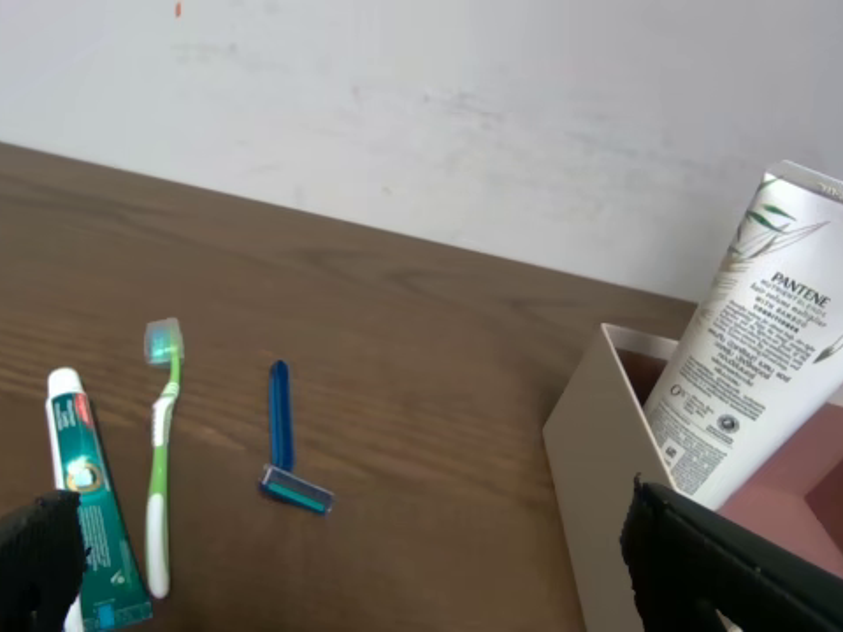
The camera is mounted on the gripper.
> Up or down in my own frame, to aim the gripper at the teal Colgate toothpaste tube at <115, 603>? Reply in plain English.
To aim directly at the teal Colgate toothpaste tube at <115, 603>, the end effector must shift, in its own frame, down.
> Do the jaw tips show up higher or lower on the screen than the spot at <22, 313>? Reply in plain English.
In the photo, the jaw tips appear lower than the spot at <22, 313>.
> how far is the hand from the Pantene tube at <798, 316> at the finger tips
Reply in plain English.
The Pantene tube at <798, 316> is located 231mm from the end effector's fingertips.
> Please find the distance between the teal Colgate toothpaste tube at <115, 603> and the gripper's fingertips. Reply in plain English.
Right now, the teal Colgate toothpaste tube at <115, 603> is 184mm from the gripper tips.
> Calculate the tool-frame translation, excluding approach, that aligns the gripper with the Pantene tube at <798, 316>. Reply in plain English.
The sideways and vertical offset from the gripper's axis to the Pantene tube at <798, 316> is 184mm to the right and 29mm down.
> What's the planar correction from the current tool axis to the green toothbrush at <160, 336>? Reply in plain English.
To center the green toothbrush at <160, 336> on the tool axis, the gripper moves 119mm to the left and 102mm down.
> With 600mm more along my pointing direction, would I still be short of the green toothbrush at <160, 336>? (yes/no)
No
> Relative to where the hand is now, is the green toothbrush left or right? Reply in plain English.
To grasp the green toothbrush, the jaws have to slide left.
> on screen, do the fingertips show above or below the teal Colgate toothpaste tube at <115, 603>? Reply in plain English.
The fingertips appear above the teal Colgate toothpaste tube at <115, 603> in the frame.
